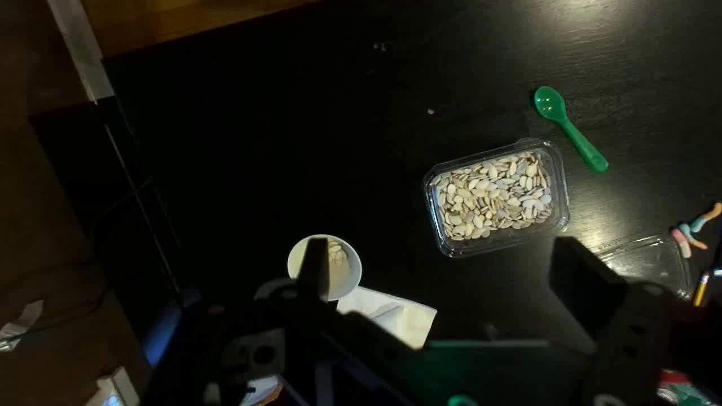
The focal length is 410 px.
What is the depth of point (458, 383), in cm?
7.5
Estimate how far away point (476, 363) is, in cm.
9.0
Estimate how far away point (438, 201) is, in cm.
61.5
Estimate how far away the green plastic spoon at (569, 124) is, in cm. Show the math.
Real span ~ 14.9 cm
Edge pixels: (536, 90), (608, 165)
Apparent span = sqrt((608 - 536)**2 + (165 - 90)**2) = 104 px
Distance from the camera = focal length * real span / apparent span = 410 * 14.9 / 104 = 58.7 cm
